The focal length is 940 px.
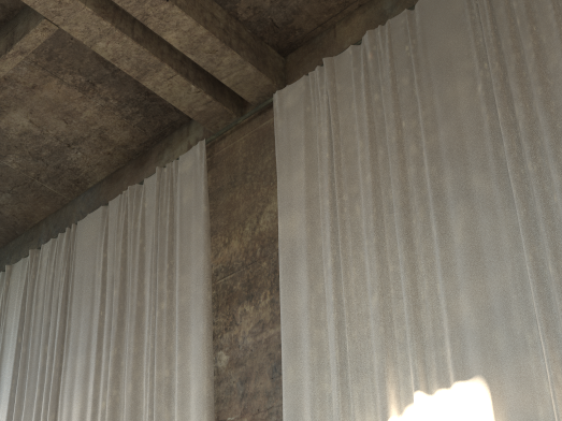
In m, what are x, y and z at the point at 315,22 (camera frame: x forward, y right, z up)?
(11.00, 0.38, 2.11)

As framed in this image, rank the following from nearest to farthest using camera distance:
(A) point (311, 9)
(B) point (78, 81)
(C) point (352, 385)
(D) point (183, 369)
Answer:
(C) point (352, 385), (D) point (183, 369), (A) point (311, 9), (B) point (78, 81)

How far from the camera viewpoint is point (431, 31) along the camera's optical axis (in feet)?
31.4

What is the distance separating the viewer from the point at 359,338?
8386mm

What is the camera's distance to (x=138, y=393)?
33.5 feet

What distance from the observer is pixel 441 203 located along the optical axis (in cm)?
847

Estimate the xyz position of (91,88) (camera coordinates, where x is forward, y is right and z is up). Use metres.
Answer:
(11.69, -2.33, 1.49)

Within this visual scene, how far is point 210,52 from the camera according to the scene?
1054 cm

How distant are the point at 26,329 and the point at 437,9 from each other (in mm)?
6681

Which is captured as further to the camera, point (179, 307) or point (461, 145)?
point (179, 307)

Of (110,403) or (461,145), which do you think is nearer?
(461,145)

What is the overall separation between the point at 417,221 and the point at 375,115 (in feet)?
4.93

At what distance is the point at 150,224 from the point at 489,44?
15.2 feet

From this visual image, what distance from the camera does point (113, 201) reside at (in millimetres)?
12328

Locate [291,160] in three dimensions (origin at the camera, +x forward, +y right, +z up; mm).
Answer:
(10181, 108, 522)

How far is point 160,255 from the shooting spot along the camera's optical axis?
36.1 feet

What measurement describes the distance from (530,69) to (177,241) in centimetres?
444

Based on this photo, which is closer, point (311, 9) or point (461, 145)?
point (461, 145)

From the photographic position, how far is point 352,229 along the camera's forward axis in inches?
357

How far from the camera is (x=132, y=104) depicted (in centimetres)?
1195

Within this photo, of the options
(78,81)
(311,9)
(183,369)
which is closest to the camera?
(183,369)

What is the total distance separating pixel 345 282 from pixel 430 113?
5.87 feet

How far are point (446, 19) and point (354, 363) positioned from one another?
139 inches
